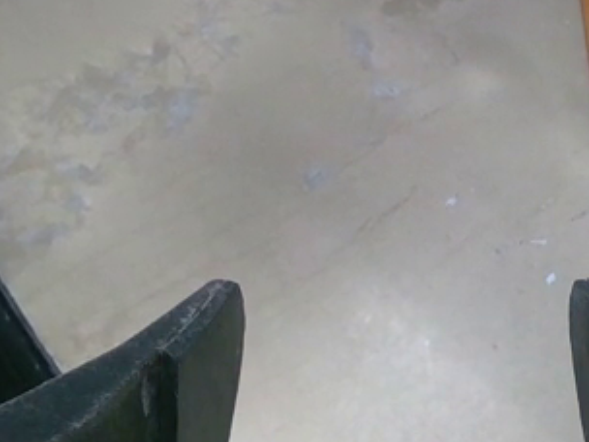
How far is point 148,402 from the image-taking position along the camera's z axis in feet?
0.327

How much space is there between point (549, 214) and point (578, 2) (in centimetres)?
14.2

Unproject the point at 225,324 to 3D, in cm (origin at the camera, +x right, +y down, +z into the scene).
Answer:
(-1.0, 1.6, 13.6)

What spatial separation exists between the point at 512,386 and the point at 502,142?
140mm

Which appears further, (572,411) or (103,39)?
(103,39)

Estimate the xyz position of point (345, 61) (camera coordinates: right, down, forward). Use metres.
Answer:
(0.033, -0.100, 0.524)

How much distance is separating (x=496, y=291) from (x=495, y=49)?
15.4 centimetres

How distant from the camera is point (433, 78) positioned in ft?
1.634

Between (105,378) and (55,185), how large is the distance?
1.555ft

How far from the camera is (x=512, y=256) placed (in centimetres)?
43.4

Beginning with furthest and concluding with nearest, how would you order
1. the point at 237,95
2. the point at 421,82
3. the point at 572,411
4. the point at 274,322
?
the point at 237,95 → the point at 421,82 → the point at 274,322 → the point at 572,411

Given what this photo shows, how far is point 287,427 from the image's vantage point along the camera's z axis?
0.437 metres

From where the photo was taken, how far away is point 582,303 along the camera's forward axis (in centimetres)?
13.5

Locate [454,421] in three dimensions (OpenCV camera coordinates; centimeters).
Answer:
(7.9, 9.9, 40.8)

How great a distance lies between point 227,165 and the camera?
1.702ft

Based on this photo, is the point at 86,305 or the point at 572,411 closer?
the point at 572,411

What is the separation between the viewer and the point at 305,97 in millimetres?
522

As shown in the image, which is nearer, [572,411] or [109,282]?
[572,411]

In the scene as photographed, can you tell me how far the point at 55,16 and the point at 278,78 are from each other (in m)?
0.190

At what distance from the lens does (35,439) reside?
83 mm

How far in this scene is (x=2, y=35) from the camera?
2.071 feet

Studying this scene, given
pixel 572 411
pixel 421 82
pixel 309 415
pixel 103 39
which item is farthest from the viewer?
pixel 103 39

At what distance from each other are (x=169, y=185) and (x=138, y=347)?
0.419m
